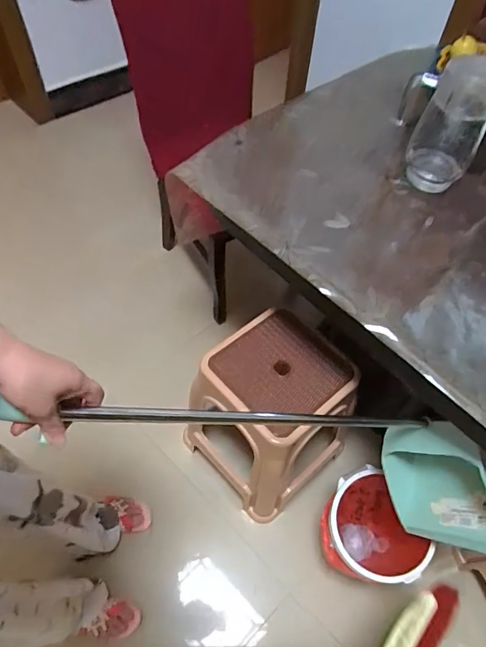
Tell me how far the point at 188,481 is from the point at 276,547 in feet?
1.058

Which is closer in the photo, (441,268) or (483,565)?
(441,268)

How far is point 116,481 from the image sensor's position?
1295 millimetres

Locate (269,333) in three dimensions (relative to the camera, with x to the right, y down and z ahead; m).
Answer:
(0.064, 0.029, 1.004)

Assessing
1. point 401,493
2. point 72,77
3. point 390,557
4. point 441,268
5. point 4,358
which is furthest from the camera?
point 72,77

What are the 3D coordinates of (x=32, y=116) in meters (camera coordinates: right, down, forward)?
(-0.876, -0.857, 2.054)

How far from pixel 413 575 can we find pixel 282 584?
41.0 cm

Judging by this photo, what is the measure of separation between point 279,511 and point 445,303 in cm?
79.7

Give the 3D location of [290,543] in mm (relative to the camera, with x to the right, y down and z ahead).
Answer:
(134, 627, 1173)

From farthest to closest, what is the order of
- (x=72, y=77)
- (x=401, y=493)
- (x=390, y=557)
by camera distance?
1. (x=72, y=77)
2. (x=390, y=557)
3. (x=401, y=493)

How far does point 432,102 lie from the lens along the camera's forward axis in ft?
2.436

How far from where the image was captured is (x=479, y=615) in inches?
41.17

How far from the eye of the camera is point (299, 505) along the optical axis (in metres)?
1.215

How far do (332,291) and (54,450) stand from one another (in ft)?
3.199

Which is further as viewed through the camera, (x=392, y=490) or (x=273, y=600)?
(x=273, y=600)

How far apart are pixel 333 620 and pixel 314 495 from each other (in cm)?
32.1

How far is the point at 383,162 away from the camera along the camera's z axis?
924 millimetres

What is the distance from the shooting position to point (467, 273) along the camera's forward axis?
29.77 inches

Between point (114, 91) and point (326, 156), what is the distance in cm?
145.1

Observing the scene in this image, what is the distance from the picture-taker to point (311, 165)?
3.314 ft

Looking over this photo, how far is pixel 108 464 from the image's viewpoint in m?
1.300

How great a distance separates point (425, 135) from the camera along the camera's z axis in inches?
31.79
